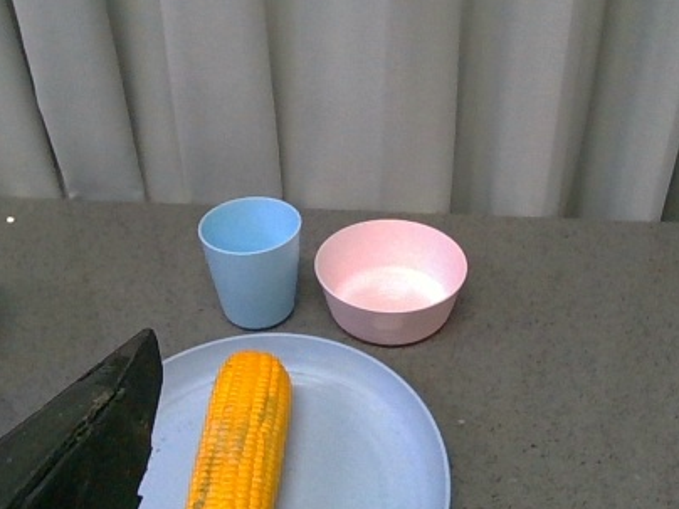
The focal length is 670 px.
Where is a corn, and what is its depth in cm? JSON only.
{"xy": [244, 432], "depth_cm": 38.1}
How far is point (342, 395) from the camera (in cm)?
46.2
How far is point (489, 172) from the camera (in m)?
0.680
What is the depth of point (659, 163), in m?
0.647
